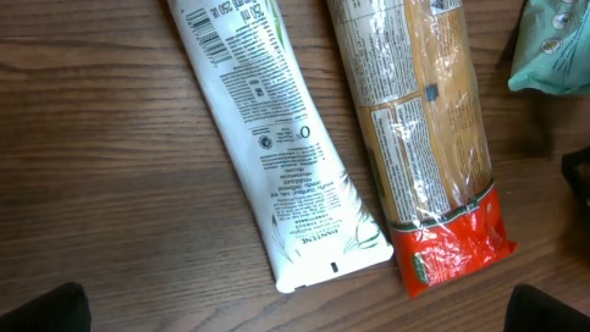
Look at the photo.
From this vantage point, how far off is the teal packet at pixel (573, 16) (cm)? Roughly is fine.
27cm
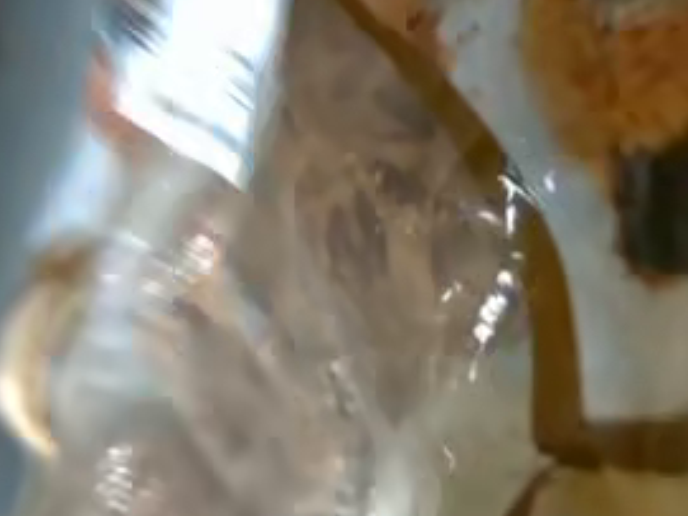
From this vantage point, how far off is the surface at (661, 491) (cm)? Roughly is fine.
13cm
